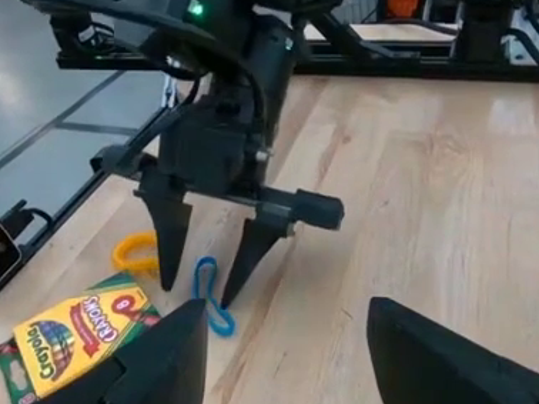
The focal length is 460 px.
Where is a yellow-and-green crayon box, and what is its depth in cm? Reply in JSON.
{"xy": [76, 333], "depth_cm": 34.1}
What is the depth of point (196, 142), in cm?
29.1
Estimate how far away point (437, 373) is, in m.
0.075
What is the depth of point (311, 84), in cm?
61.8
